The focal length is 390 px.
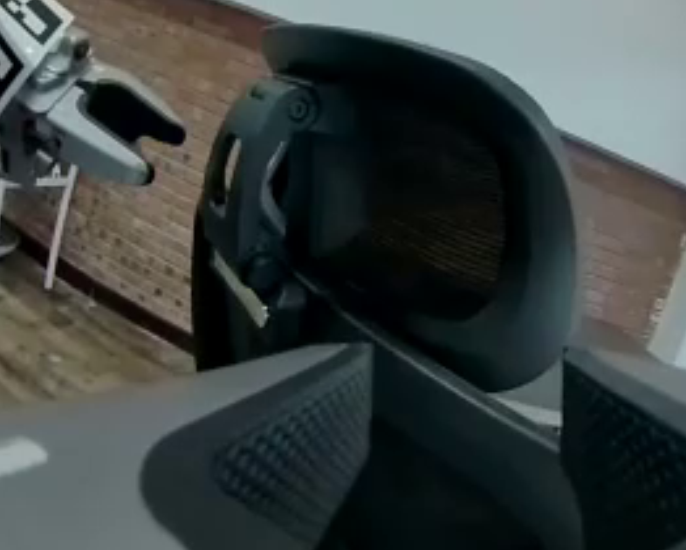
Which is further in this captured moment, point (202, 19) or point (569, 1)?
point (202, 19)

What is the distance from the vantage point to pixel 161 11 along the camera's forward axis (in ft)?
4.80

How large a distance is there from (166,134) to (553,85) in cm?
134.5

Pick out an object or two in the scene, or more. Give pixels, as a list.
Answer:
- chair (430, 383)

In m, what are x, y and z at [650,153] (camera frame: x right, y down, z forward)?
(1.162, -0.414, 1.157)

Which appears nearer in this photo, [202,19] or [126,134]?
[126,134]

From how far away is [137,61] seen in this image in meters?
1.55

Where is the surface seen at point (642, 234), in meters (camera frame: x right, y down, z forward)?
(1.228, -0.106, 1.344)

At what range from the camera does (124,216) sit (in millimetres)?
1718

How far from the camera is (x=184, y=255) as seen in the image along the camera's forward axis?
1716 millimetres

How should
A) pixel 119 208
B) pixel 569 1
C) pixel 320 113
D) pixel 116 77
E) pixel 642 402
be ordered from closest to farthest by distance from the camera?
1. pixel 642 402
2. pixel 320 113
3. pixel 116 77
4. pixel 569 1
5. pixel 119 208

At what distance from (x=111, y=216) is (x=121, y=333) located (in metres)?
0.49

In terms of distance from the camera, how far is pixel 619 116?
1.15 meters

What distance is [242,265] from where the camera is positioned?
0.25m

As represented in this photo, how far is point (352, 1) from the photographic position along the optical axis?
4.067 ft

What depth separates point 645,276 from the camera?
4.560 ft

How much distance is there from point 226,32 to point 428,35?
830 mm

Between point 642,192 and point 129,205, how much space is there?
218.4cm
